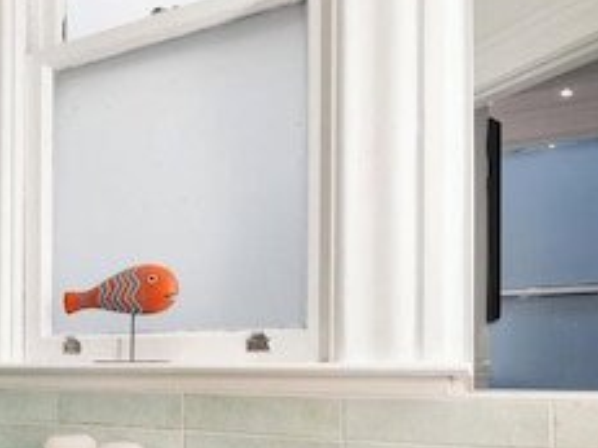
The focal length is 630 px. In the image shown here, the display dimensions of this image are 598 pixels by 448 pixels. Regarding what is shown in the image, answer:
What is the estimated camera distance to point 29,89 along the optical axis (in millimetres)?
1339

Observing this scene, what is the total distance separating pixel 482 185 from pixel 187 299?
0.53 m

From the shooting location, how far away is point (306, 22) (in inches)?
49.6

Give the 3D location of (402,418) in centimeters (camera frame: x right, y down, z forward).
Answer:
(15, 31, 103)

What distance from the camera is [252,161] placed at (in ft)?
4.14

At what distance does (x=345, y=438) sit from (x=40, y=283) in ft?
2.28

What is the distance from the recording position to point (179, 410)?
111cm

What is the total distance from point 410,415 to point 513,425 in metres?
0.13

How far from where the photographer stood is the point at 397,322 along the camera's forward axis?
106 cm

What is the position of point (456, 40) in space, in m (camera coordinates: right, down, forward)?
(0.21, -0.26, 1.15)

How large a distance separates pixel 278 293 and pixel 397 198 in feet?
0.86

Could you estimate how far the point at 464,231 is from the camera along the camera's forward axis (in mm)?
1121

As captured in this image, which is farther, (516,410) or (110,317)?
(110,317)

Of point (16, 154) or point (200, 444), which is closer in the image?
point (200, 444)

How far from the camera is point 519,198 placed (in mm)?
1199

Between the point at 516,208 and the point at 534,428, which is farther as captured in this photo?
the point at 516,208

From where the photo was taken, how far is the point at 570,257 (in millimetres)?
1185

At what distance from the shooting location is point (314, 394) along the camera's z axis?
1.06 metres

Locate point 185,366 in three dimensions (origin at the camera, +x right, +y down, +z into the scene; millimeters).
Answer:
(-200, 252, 1096)

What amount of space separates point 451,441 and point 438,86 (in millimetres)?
532

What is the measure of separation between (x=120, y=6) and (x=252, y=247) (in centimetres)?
61
